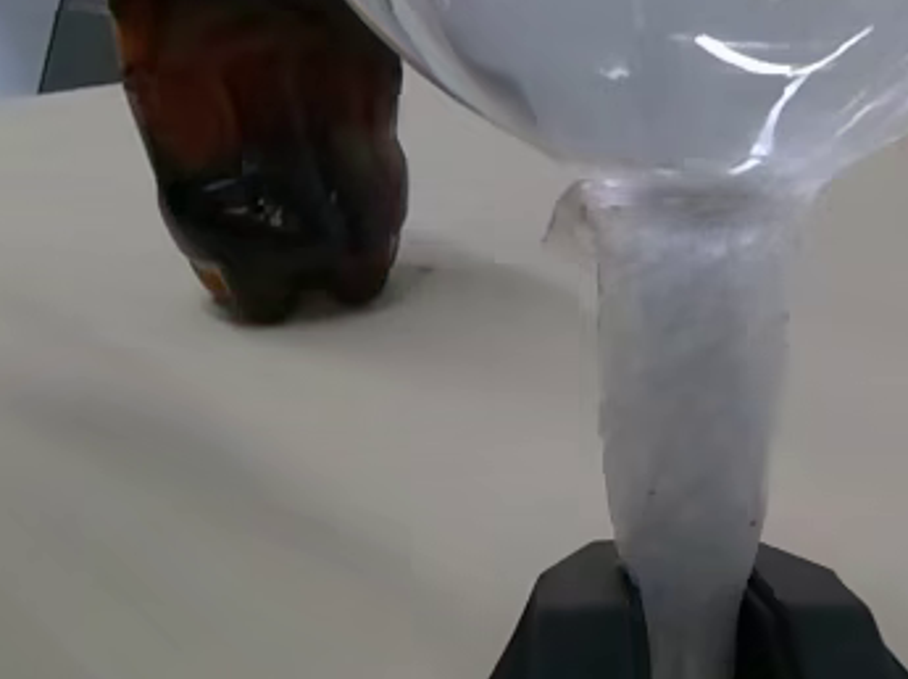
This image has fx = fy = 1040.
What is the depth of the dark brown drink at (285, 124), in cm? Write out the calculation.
Physical span ≈ 6.7 cm
Endpoints: (145, 149), (394, 106)
Apparent span = √((394 - 145)² + (149 - 106)²) = 253 px
Distance from the camera = focal length × physical span / apparent span = 1040 × 6.7 / 253 = 27.5 cm
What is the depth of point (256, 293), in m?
0.304
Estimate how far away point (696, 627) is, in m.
0.084
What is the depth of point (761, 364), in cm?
7.7
